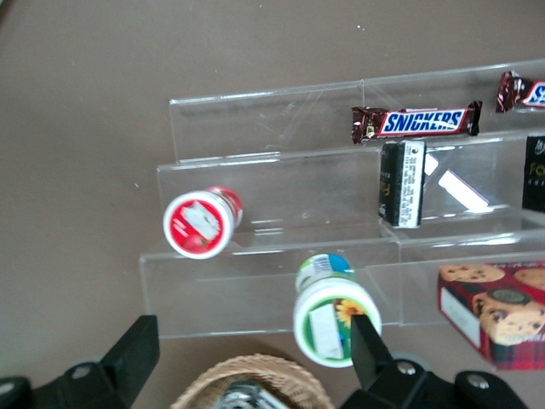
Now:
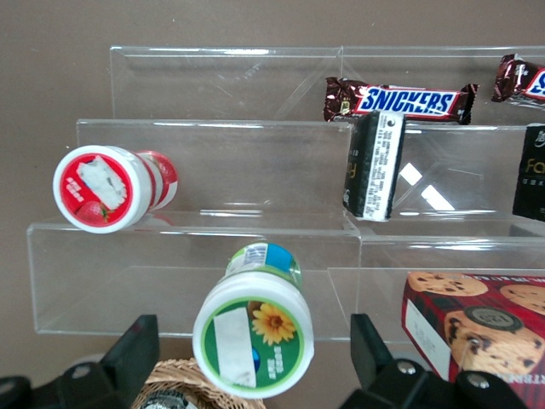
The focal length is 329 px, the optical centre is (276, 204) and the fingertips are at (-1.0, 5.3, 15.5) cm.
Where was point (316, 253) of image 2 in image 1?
[364, 257]
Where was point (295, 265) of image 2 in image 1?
[350, 268]
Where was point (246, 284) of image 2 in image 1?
[329, 287]
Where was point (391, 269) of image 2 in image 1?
[422, 263]
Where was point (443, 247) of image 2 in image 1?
[466, 244]
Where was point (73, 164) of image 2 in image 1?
[178, 208]
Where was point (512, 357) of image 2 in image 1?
[524, 323]
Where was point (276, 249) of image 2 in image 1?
[334, 258]
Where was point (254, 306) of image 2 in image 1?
[337, 302]
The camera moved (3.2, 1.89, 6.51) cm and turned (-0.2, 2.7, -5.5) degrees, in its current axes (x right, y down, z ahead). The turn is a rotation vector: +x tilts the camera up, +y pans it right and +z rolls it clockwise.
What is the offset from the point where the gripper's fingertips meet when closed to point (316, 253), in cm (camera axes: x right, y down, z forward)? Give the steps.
Match in image 1: (364, 257)
Lens distortion: small
With the camera's turn undone = (364, 257) rotated by (0.2, -2.7, 5.5) degrees = (342, 263)
Shift in x = 342 - 316 = 26 px
Pixels from centre = 342 - 276 = 66 px
Depth = (focal length · move right - pixels from centre · move ahead) / shift = (329 · 3.2 - 66 · 6.51) / 26 = (1052.8 - 429.66) / 26 = 623.14 / 26 = 24.0 cm
Right of the camera = (x - centre x) · depth / focal length = (316 - 276) · 24.0 / 329 = 2.9 cm
Down from the camera = (y - centre y) · depth / focal length = (253 - 204) · 24.0 / 329 = 3.6 cm
Offset = (right, down, depth) - fingertips = (2.9, 3.6, 24.0) - (-1.0, 5.3, 15.5) = (3.9, -1.7, 8.5) cm
Would closing now pinch that exact spot? no
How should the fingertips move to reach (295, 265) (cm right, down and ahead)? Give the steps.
Match in image 1: (350, 268)
Lens distortion: small
With the camera's turn undone = (350, 268) rotated by (0.2, -2.7, 5.5) degrees = (328, 272)
Shift in x = 328 - 295 = 33 px
Pixels from centre = 328 - 276 = 52 px
Depth = (focal length · move right - pixels from centre · move ahead) / shift = (329 · 3.2 - 52 · 6.51) / 33 = (1052.8 - 338.52) / 33 = 714.28 / 33 = 21.6 cm
Right of the camera = (x - centre x) · depth / focal length = (295 - 276) · 21.6 / 329 = 1.2 cm
Down from the camera = (y - centre y) · depth / focal length = (265 - 204) · 21.6 / 329 = 4.0 cm
Offset = (right, down, depth) - fingertips = (1.2, 4.0, 21.6) - (-1.0, 5.3, 15.5) = (2.2, -1.3, 6.1) cm
Would closing now pinch that exact spot? no
